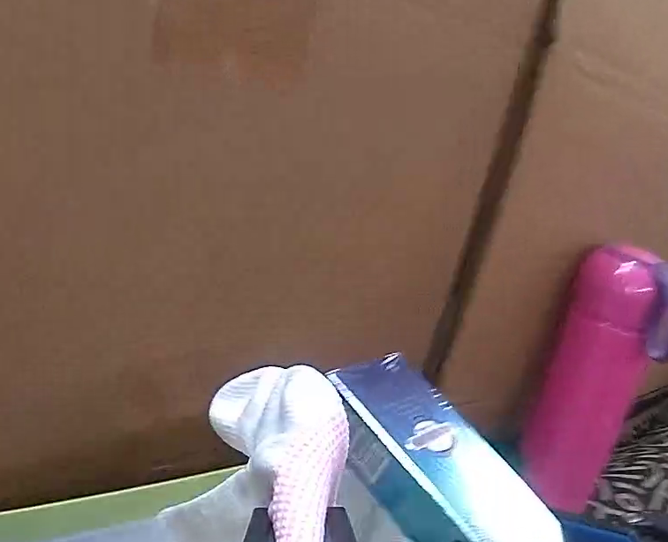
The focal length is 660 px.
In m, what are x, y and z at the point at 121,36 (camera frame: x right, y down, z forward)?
(-0.065, -0.076, 0.191)

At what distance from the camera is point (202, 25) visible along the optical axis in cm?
20.6

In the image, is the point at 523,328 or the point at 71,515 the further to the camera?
the point at 523,328

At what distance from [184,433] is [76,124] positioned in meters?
0.15

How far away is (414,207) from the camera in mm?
311

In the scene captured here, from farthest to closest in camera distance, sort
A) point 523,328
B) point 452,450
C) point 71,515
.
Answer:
point 523,328 → point 71,515 → point 452,450

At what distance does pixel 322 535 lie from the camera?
0.12 meters

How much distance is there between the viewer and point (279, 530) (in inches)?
4.71

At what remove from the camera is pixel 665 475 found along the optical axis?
52.7 cm

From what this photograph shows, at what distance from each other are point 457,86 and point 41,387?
0.22 m

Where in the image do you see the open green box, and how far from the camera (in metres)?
[15,529], 0.218 metres

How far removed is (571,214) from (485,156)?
3.47 inches

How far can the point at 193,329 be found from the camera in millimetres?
260

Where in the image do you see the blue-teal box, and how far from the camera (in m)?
[431, 471], 0.203 m

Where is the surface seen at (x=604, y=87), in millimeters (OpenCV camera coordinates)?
(158, -111, 355)

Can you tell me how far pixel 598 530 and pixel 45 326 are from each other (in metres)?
0.20

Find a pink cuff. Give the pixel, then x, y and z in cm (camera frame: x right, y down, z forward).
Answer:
[295, 471], at (-0.8, 4.2, 13.4)

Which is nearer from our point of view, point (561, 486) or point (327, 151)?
point (327, 151)

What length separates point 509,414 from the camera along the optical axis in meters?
0.44

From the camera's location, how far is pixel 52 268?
20.9cm
